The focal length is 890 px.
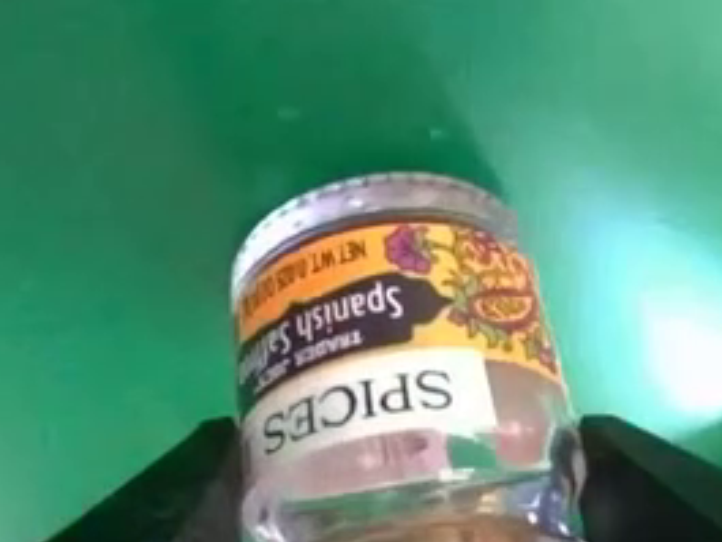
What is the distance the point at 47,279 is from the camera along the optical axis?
127mm

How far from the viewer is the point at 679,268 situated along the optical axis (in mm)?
138

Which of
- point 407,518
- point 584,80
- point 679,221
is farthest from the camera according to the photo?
point 679,221

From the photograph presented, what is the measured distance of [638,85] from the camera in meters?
0.109

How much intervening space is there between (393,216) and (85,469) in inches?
3.93

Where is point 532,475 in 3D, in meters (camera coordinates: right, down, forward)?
(0.018, 0.021, 0.093)

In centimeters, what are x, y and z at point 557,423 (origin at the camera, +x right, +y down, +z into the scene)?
(2.2, 1.7, 9.9)

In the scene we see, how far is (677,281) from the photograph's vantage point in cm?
14.0

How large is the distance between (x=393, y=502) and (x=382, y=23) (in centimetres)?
5.1

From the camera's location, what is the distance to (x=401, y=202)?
10.8 centimetres

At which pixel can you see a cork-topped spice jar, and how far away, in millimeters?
(410, 469), 89 millimeters

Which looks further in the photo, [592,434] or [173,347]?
[173,347]

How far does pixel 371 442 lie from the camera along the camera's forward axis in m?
0.091

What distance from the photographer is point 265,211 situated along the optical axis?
0.120 meters

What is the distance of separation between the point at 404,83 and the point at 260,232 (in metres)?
0.027

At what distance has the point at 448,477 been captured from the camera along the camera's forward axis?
89 millimetres

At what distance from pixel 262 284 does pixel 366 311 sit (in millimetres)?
17

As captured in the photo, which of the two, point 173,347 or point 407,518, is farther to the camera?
point 173,347
